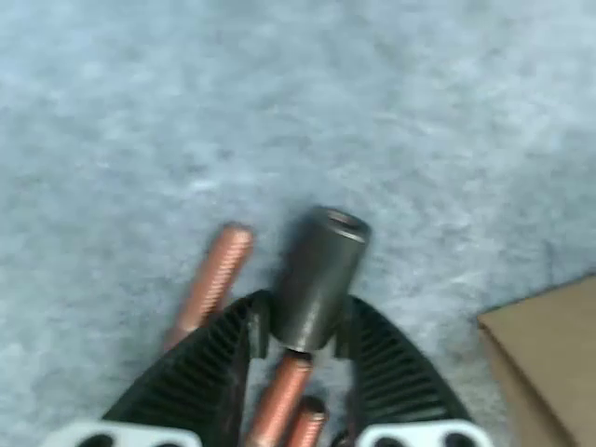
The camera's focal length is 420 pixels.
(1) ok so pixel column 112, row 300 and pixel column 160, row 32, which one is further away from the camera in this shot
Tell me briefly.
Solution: Probably pixel column 112, row 300.
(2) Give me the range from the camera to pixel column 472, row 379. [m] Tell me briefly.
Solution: Roughly 0.128 m.
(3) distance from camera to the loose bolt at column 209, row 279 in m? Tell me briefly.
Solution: Depth: 0.110 m.
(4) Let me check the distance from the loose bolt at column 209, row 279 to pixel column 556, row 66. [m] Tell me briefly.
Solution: Best guess: 0.100 m.
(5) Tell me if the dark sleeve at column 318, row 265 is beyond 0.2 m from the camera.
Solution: No.
